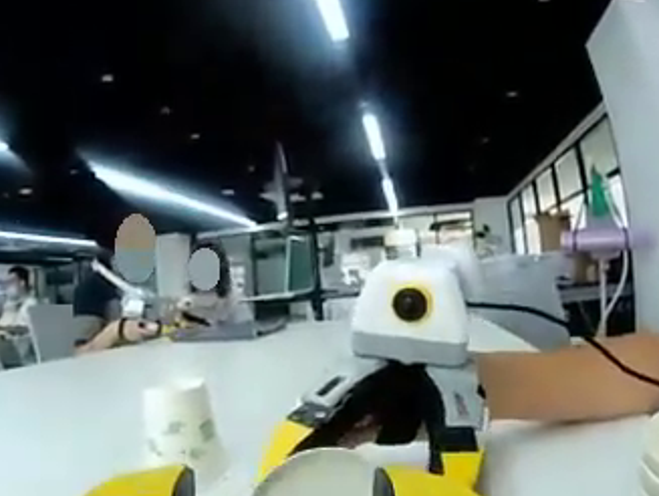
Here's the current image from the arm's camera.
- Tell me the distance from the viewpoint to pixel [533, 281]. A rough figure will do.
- Around 2.0 metres.
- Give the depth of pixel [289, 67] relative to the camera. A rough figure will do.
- About 3.2 metres from the camera.
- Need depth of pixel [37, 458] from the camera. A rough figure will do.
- Maybe 0.3 metres.
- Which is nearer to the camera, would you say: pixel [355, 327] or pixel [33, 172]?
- Pixel [355, 327], it seems.
